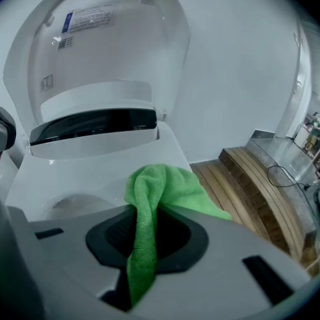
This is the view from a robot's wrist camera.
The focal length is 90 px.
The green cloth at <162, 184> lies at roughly 10.2cm from the camera.
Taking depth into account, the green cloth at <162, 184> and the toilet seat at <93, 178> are 11.0cm apart.
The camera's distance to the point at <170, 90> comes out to 16.1cm.
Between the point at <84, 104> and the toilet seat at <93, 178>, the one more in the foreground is the toilet seat at <93, 178>.
